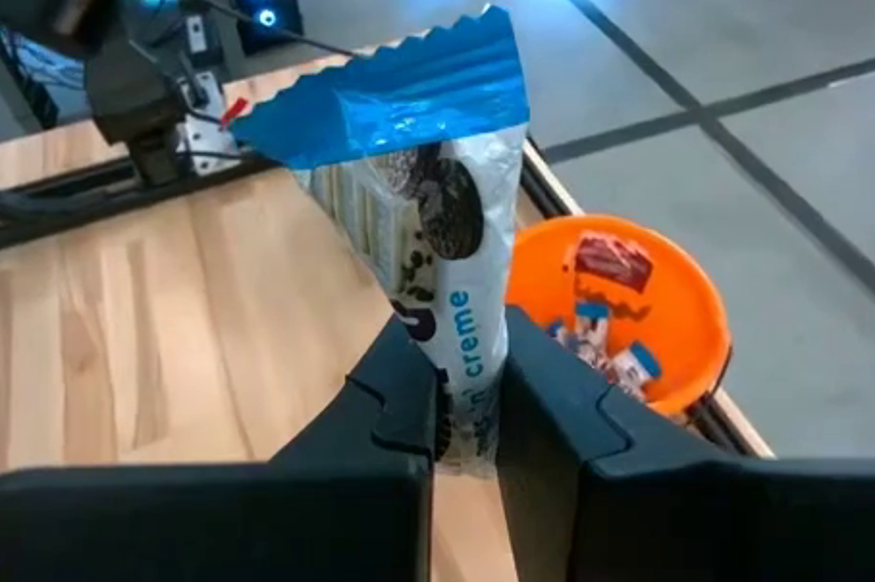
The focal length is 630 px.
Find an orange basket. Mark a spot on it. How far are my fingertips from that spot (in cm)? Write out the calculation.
Where the fingertips would meet: pixel (480, 340), depth: about 10.9 cm
Orange basket: pixel (667, 315), depth: about 48.6 cm
Ahead = object depth - fingertip depth = 48.6 - 10.9 = 37.7 cm
Right of the fingertips: about 18.2 cm
Down from the fingertips: about 4.5 cm
Straight-line distance = sqrt(ahead^2 + right^2 + down^2) = sqrt(37.7^2 + 18.2^2 + 4.5^2) = 42.1 cm
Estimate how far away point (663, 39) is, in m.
2.402
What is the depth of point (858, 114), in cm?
205.2
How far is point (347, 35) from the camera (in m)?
2.468
